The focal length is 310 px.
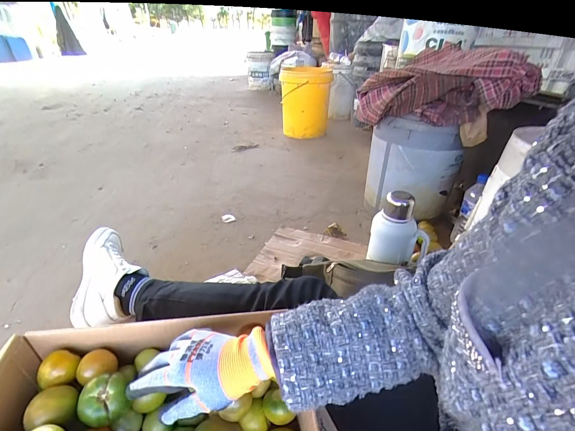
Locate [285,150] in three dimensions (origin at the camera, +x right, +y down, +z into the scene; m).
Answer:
(-0.013, -0.348, 1.641)

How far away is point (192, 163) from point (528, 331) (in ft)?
4.81

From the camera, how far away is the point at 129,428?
0.38m

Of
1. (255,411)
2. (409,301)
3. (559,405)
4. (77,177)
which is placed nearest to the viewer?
(559,405)

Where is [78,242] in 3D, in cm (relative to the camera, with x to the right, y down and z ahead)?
(-62.9, 8.0, 92.8)

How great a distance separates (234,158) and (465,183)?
100.8cm

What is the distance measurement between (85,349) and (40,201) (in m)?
0.95

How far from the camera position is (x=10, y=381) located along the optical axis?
0.37 meters

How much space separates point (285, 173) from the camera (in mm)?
1373

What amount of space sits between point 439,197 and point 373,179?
20.5cm

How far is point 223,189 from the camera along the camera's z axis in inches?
47.75

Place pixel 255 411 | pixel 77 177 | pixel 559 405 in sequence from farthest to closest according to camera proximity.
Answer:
1. pixel 77 177
2. pixel 255 411
3. pixel 559 405

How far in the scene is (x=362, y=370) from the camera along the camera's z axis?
12.90 inches

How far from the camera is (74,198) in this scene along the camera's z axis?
3.757 feet

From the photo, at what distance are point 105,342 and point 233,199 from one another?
75.7 cm

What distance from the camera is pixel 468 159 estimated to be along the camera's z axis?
100.8cm

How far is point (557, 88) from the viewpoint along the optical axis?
3.200 feet

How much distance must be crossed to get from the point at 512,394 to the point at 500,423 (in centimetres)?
2.2

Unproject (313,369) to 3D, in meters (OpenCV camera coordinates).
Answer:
(0.026, 0.155, 0.310)

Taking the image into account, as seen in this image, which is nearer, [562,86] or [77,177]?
[562,86]

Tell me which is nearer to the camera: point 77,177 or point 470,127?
point 470,127

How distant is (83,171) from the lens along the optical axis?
1361 millimetres

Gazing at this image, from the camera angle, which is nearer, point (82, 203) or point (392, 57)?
point (82, 203)
